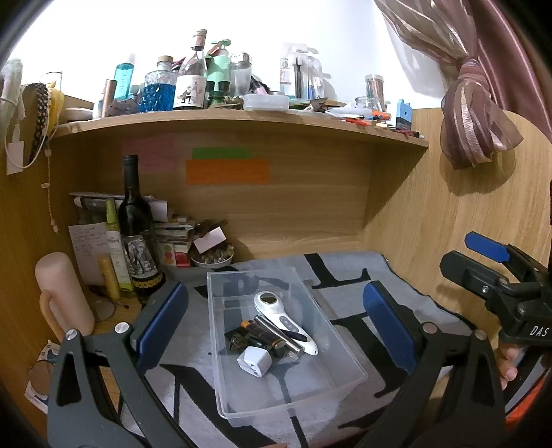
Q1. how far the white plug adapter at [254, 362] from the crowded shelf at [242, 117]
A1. ~33.1 cm

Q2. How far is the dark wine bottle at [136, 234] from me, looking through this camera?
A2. ~30.4 cm

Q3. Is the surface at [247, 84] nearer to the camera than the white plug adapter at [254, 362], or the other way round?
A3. The white plug adapter at [254, 362]

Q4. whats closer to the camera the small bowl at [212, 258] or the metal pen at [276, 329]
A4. The metal pen

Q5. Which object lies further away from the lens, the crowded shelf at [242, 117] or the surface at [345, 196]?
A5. The surface at [345, 196]

